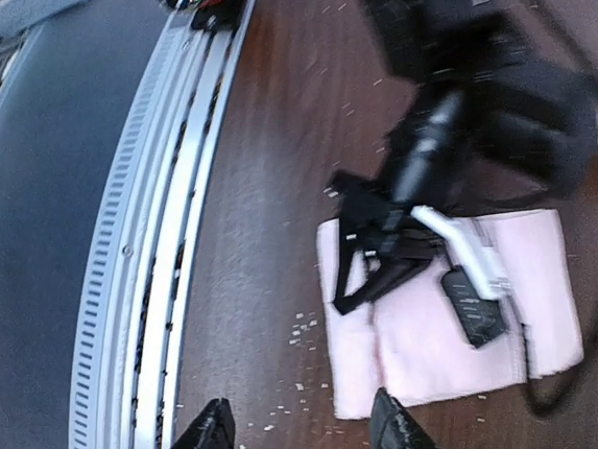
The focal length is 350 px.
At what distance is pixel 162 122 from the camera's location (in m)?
0.378

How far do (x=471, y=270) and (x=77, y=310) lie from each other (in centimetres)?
36.7

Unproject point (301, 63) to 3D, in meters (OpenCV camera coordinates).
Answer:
(0.003, -0.187, 0.382)

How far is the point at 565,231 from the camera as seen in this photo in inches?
11.33

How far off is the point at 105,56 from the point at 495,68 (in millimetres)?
509

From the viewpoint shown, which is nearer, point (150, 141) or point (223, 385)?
point (223, 385)

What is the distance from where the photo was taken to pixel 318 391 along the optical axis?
10.90 inches

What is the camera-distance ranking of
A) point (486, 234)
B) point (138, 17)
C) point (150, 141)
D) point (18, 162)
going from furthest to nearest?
1. point (138, 17)
2. point (18, 162)
3. point (150, 141)
4. point (486, 234)

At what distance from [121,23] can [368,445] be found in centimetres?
64.8

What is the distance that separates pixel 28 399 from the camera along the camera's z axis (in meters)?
0.295

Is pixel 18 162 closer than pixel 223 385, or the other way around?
pixel 223 385

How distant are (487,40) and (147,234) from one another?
339mm

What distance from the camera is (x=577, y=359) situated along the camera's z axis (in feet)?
0.817

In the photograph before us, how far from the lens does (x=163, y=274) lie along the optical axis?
0.324 metres

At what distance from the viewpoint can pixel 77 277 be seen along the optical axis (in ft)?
1.088

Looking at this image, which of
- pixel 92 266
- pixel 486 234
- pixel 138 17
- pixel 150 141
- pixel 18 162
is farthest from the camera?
pixel 138 17

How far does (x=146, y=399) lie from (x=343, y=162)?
0.299 m

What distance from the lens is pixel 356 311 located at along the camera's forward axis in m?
0.289

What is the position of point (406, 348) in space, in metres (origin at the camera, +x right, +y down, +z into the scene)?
(0.091, 0.104, 0.277)

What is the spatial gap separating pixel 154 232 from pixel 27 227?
204 mm

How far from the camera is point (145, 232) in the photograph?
0.338 m

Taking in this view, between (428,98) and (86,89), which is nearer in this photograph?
(428,98)

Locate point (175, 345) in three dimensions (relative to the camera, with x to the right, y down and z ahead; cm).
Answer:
(-11.4, 11.2, 30.2)
